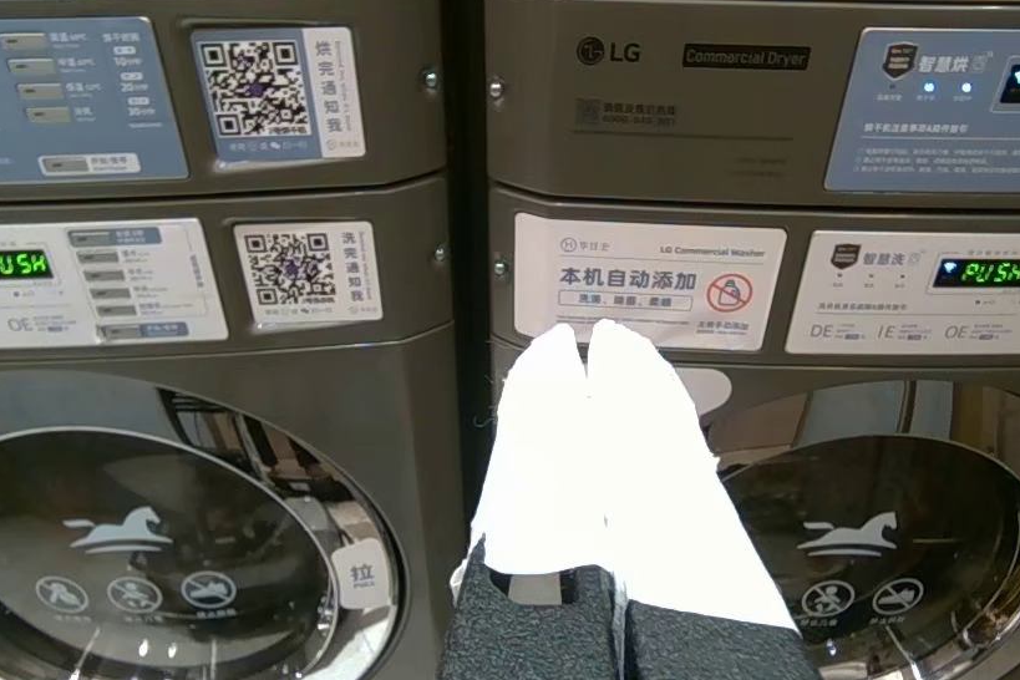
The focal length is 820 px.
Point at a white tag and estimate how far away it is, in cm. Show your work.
Pixel: (678, 279)
Opposite edges: (514, 276), (773, 291)
Apparent span = sqrt((773 - 514)^2 + (291 - 276)^2) = 259 px
Real span: about 18.8 cm
Distance = focal length * real span / apparent span = 820 * 18.8 / 259 = 59.5 cm
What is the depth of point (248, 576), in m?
0.819
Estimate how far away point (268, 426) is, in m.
0.696
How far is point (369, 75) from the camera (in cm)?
52.4
